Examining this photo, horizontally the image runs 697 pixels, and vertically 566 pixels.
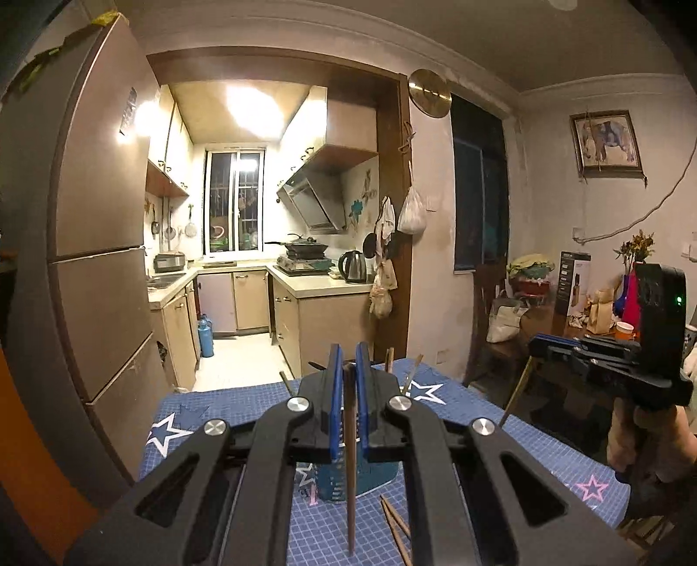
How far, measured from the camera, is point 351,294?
1656mm

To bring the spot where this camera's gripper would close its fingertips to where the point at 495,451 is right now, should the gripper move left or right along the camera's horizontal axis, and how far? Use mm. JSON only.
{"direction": "right", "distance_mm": 37}

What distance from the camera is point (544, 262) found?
1.692 meters

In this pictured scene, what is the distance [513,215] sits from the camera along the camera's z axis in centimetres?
197.0

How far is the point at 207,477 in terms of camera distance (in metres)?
0.044

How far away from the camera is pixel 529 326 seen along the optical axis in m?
1.019

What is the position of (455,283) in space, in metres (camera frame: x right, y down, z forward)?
(0.681, -0.030, 1.646)

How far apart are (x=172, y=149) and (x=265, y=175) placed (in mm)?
1529

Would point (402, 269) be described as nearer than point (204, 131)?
Yes

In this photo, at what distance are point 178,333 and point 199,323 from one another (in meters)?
0.868

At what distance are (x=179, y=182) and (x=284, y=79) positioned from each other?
5.137ft

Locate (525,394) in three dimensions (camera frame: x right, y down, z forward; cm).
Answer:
(132.4, 80.3, 158.5)

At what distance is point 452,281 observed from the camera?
1632 mm

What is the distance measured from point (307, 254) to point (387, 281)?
872mm

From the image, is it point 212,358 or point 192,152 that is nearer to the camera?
point 212,358

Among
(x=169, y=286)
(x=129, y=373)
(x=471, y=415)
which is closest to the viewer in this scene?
(x=471, y=415)

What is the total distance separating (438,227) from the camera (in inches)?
59.49

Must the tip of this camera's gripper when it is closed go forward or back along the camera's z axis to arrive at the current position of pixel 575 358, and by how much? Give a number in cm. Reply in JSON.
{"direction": "forward", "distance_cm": 2.5}

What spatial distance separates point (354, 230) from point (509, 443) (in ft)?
6.778

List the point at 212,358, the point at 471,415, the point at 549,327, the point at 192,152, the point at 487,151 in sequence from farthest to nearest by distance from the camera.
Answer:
the point at 192,152 > the point at 212,358 > the point at 487,151 > the point at 549,327 > the point at 471,415

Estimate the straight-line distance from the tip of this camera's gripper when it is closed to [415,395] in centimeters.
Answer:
56.9

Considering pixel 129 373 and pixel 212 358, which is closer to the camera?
pixel 129 373

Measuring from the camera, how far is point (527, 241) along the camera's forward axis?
194.7 cm

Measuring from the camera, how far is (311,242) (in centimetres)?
220.1

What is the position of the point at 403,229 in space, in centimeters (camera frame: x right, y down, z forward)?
(27.8, -30.4, 136.0)

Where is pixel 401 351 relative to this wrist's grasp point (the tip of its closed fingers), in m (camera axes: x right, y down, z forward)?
(0.313, 0.353, 1.448)

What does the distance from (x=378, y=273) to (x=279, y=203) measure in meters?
2.168
